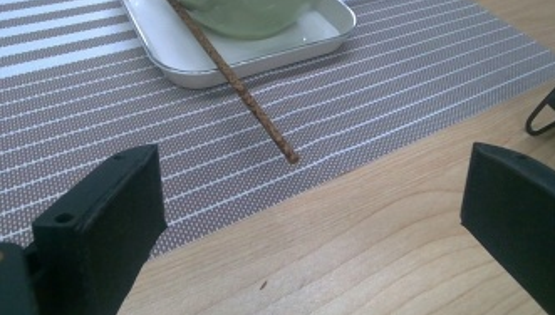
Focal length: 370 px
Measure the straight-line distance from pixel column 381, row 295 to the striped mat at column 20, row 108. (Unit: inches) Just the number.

8.5

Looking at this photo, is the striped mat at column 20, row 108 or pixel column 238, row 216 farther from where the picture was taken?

striped mat at column 20, row 108

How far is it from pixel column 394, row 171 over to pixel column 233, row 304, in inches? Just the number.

4.3

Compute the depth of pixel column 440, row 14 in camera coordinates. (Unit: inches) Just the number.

12.3

